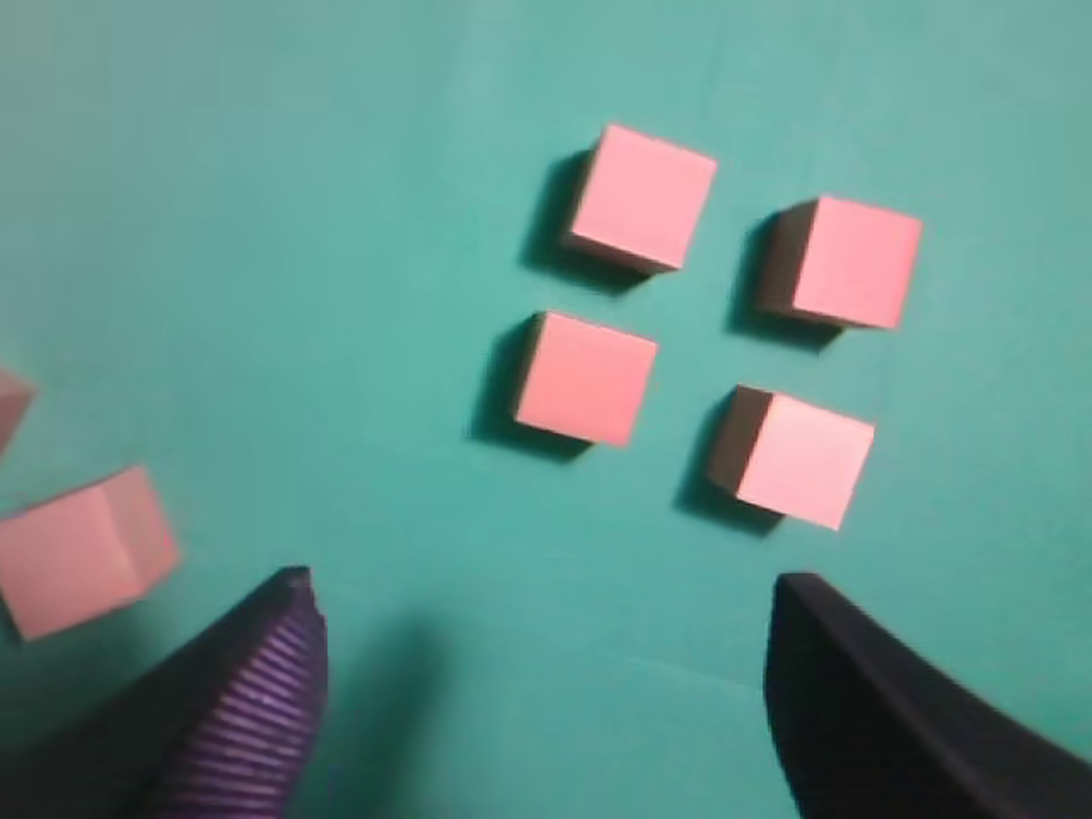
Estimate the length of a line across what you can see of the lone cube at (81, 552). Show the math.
True size ≈ 3.1 cm
Edge pixels: (59, 495), (105, 611)
Size in pixels = √((105 − 59)² + (611 − 495)²) = 125 px
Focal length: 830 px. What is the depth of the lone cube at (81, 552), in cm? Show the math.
Distance from the camera = focal length × true size / size in pixels = 830 × 3.1 / 125 = 20.6 cm
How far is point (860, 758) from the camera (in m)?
0.089
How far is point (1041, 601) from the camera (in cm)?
26.4
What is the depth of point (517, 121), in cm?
24.0
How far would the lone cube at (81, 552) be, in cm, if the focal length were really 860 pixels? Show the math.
Distance from the camera = focal length × true size / size in pixels = 860 × 3.1 / 125 = 21.3 cm
